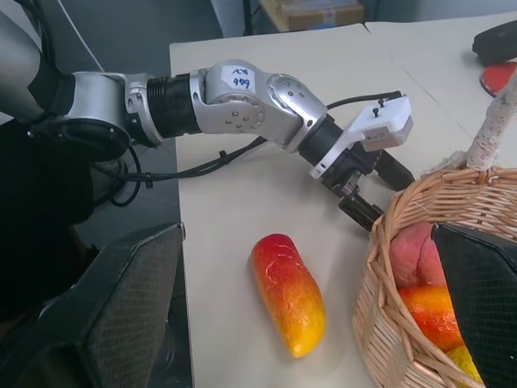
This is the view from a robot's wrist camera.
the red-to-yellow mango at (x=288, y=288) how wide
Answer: Roughly 4.2cm.
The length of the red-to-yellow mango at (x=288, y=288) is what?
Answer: Estimated 10.1cm.
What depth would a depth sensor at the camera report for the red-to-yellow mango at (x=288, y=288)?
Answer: Around 28.2cm.
